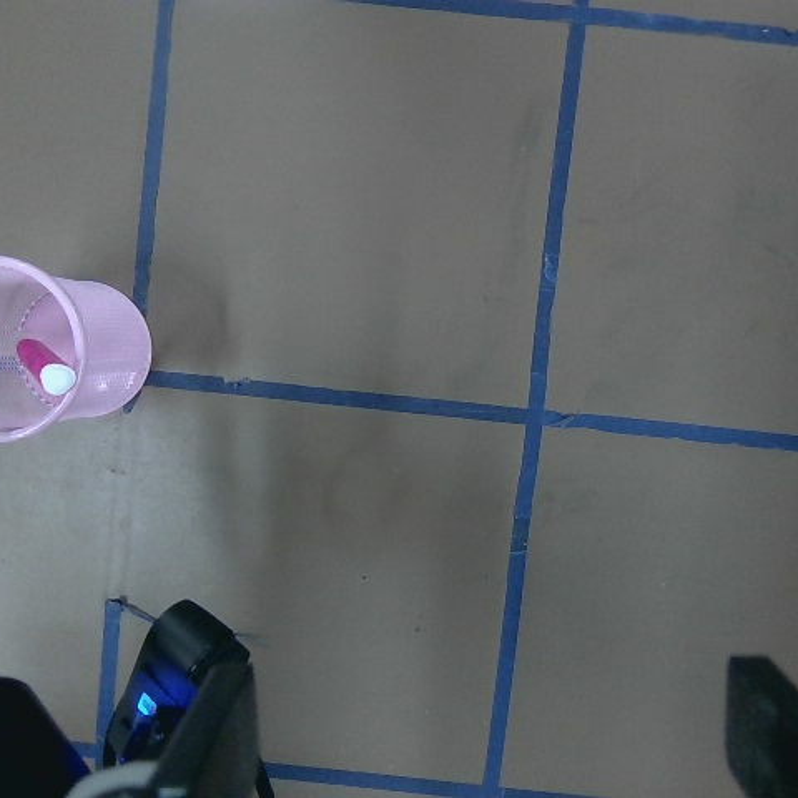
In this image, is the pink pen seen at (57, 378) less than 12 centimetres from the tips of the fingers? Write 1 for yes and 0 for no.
0

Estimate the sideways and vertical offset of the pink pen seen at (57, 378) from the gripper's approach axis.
left 18.5 centimetres; up 4.5 centimetres

